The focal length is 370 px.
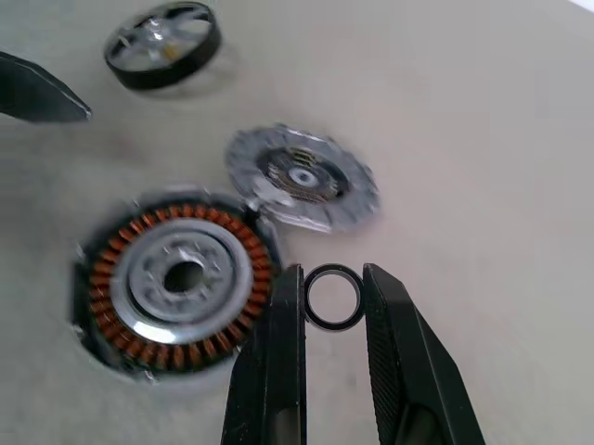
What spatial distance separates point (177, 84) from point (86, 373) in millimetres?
197

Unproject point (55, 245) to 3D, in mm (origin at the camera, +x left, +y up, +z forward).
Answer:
(115, -11, 175)

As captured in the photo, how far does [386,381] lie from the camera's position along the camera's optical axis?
0.072 m

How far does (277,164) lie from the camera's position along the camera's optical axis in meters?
0.208

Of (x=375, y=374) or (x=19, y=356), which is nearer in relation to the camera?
(x=375, y=374)

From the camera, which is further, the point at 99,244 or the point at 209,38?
the point at 209,38

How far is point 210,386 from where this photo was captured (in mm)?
146

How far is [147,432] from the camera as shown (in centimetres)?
13.3

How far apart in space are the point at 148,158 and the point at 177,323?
116mm

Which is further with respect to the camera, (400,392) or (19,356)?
(19,356)

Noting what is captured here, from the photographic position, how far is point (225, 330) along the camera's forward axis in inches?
5.69

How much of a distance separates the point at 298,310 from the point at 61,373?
0.391ft

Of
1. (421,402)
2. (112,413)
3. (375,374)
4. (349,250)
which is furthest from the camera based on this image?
(349,250)

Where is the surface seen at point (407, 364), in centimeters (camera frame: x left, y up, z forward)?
(-2.1, -2.6, 6.7)

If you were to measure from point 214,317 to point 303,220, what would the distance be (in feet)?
0.197

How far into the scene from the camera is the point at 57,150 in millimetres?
211

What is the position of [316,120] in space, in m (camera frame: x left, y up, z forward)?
(-0.016, 0.071, 0.256)

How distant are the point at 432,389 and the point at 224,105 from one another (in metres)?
0.233

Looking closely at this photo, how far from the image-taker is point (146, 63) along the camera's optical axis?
0.765ft

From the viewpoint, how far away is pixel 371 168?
9.25 inches

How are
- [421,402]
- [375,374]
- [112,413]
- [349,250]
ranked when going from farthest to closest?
[349,250] > [112,413] > [375,374] > [421,402]

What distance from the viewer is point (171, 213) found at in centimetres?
16.8
